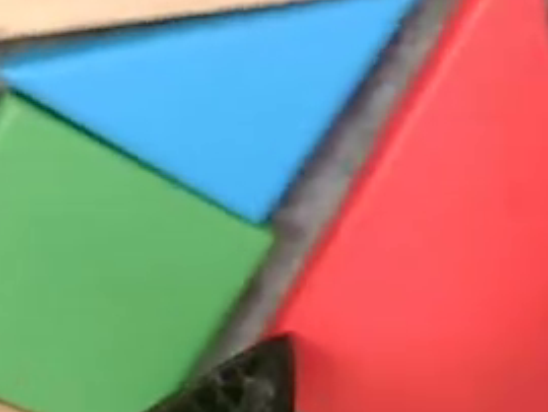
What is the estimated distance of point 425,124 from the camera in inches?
4.51

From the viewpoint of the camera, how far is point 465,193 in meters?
0.119

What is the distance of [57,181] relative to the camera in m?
0.111

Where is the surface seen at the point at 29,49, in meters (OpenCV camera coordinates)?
(-0.029, -0.019, 0.112)

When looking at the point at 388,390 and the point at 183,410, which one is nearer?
the point at 183,410

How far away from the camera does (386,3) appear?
0.108 m

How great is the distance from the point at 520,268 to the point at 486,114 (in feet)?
0.076

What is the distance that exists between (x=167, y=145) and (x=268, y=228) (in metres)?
0.018

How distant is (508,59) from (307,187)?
0.032m

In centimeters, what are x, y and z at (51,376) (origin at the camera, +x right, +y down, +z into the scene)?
(-2.8, 2.2, 12.0)

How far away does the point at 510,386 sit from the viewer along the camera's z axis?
0.429 ft

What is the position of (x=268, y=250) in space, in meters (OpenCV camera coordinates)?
(-0.001, 0.006, 0.119)

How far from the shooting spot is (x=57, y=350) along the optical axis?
0.389ft

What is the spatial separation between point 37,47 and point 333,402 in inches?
2.40

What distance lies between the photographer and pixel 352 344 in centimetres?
12.5

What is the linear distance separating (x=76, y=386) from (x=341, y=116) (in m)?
0.049

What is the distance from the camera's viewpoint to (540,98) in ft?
0.378

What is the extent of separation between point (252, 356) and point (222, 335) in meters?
0.016

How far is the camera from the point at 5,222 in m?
0.111
